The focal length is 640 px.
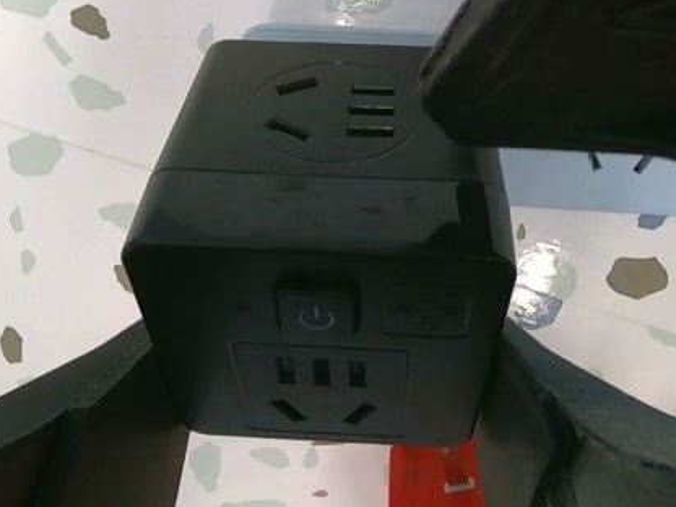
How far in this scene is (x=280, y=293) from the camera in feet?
0.31

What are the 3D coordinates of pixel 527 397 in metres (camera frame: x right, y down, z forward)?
(0.027, 0.020, 0.090)

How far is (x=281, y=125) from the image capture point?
11.0cm

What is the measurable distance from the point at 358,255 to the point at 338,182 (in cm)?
1.5

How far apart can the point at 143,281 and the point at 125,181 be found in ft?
0.38

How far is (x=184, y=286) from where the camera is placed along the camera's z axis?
98 millimetres

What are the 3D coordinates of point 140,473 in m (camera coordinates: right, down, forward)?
(-0.032, 0.036, 0.108)

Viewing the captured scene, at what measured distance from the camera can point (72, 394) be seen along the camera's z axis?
9.1cm

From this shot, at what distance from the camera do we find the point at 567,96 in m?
0.07

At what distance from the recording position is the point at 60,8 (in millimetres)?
186

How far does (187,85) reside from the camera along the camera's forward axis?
0.624 feet

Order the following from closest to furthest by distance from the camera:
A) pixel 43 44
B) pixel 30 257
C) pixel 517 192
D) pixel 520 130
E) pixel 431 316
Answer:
pixel 520 130 < pixel 431 316 < pixel 517 192 < pixel 43 44 < pixel 30 257

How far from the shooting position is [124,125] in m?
0.20

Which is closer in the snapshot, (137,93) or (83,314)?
(137,93)

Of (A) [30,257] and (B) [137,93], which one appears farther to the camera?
(A) [30,257]

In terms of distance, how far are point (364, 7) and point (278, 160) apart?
0.10 meters

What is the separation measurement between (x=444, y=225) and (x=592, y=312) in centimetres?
13.2

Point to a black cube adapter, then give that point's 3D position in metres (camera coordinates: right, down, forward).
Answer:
[322, 241], at (-0.002, -0.002, 0.091)
